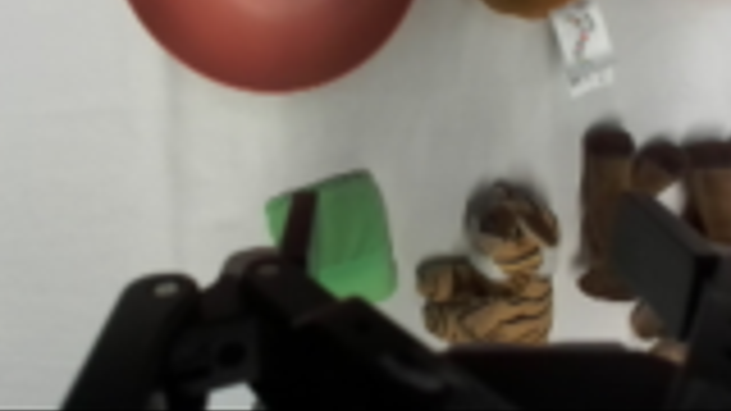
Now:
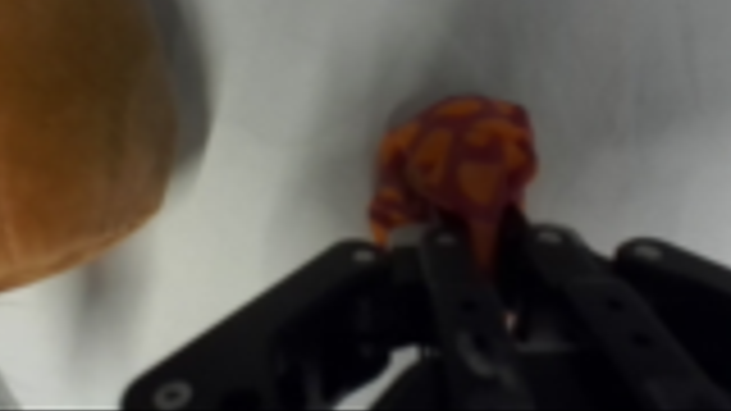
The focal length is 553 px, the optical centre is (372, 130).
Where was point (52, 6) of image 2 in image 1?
out of view
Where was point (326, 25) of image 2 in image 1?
out of view
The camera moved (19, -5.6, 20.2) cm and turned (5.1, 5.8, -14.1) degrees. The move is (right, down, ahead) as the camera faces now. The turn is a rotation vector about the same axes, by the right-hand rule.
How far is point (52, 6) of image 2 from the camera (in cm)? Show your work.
Match in image 1: out of view, so can't triangulate
Depth ~ 11.4 cm
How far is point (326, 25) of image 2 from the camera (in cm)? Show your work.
Match in image 1: out of view, so can't triangulate
Depth ~ 17.0 cm
